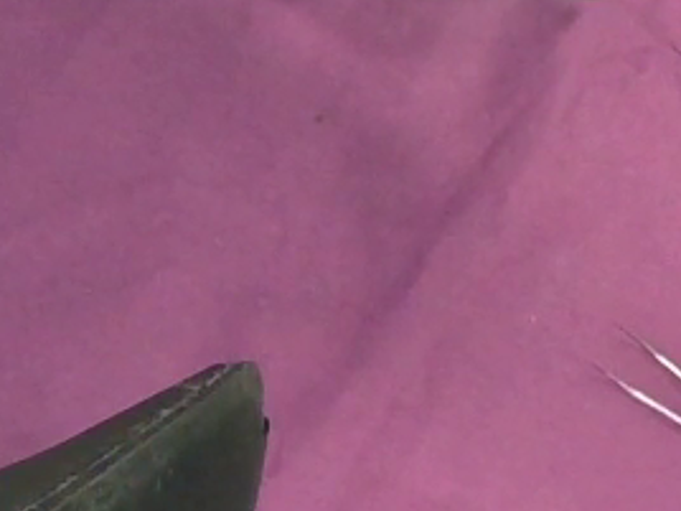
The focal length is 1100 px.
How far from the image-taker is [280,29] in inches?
11.49

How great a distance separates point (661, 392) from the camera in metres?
0.317

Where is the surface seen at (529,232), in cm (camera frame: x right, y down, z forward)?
(5.3, -0.6, 30.5)

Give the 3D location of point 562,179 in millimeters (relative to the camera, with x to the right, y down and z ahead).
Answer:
(62, -21, 304)

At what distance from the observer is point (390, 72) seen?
0.296 meters

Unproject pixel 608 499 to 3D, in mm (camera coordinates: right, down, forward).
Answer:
(80, 73, 320)

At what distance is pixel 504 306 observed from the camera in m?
0.308

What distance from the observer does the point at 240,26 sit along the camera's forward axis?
29.1cm

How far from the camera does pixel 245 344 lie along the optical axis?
0.993ft

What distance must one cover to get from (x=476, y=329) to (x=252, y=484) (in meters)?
0.163

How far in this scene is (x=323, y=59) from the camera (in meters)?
0.294

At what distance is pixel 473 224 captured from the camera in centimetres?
30.3

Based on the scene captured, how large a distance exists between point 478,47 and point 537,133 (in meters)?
0.028

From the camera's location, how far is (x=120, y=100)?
0.291m

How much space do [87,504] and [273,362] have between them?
0.199 meters
